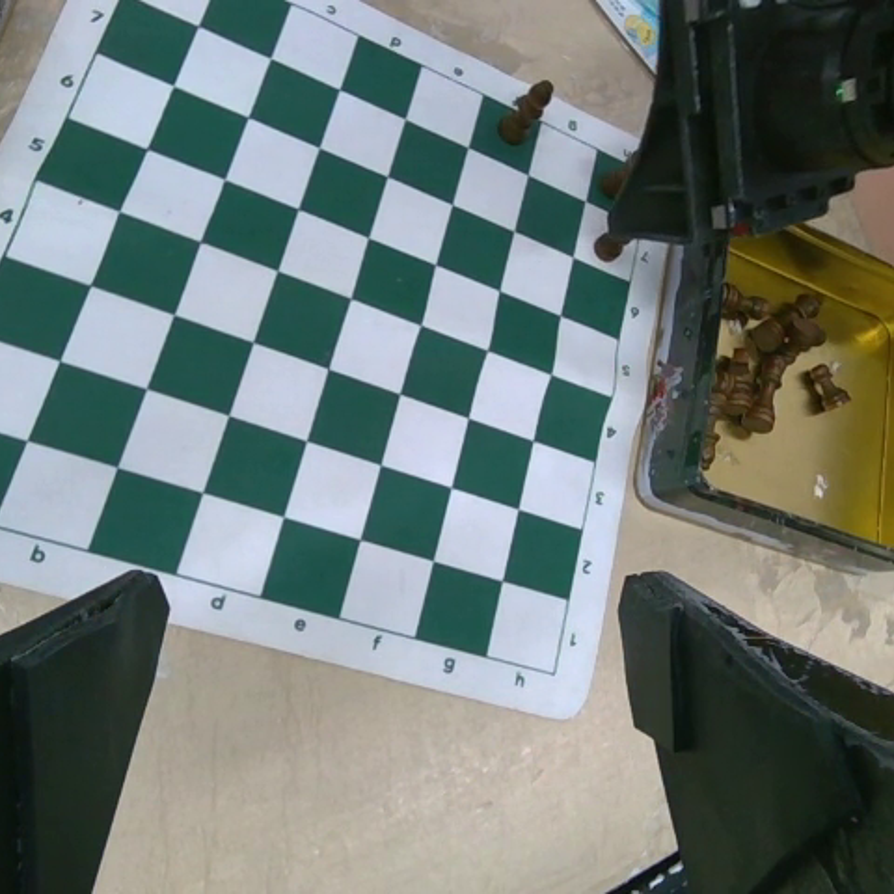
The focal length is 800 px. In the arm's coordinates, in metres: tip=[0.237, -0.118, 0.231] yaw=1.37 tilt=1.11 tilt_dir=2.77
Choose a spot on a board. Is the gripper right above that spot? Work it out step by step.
Board: at (270, 382)
Where the gripper would land: (254, 629)
Gap right in the picture ≈ 0.000 m
Gap up in the picture ≈ 0.111 m
Picture right, in the arm's axes = (cos(yaw), sin(yaw)) = (cos(1.37), sin(1.37)) = (0.199, 0.980)
Picture up, in the arm's axes = (-sin(yaw), cos(yaw)) = (-0.980, 0.199)
Move = gap right · picture right + gap up · picture up = 0.000 · (0.199, 0.980) + 0.111 · (-0.980, 0.199) = (-0.109, 0.022) m
Target = tip + move = (0.237, -0.118) + (-0.109, 0.022) = (0.128, -0.096) m
Distance to move = √((-0.109)² + 0.022²) = 0.111 m
Lined up (within 0.02 m)? 0.111 ≥ 0.02, so no
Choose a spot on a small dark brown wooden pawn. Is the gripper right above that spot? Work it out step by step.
Small dark brown wooden pawn: at (516, 121)
Where the gripper would land: (254, 629)
Gap right in the picture ≈ 0.117 m
Gap up in the picture ≈ 0.267 m
Picture right, in the arm's axes = (cos(yaw), sin(yaw)) = (cos(1.37), sin(1.37)) = (0.199, 0.980)
Picture up, in the arm's axes = (-sin(yaw), cos(yaw)) = (-0.980, 0.199)
Move = gap right · picture right + gap up · picture up = 0.117 · (0.199, 0.980) + 0.267 · (-0.980, 0.199) = (-0.238, 0.168) m
Target = tip + move = (0.237, -0.118) + (-0.238, 0.168) = (-0.001, 0.050) m
Distance to move = √((-0.238)² + 0.168²) = 0.291 m
Lined up (within 0.02 m)? 0.291 ≥ 0.02, so no
